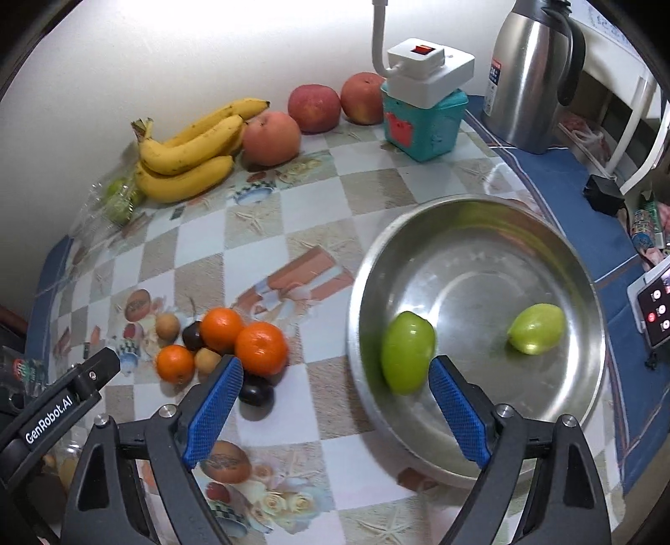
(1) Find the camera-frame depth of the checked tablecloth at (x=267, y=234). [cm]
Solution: 24.6
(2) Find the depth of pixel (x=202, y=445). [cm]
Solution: 6.4
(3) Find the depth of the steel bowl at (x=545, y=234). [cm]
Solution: 17.8
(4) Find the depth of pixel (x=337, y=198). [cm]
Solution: 25.2
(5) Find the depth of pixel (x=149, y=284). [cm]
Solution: 24.8
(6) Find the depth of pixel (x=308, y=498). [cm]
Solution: 14.7
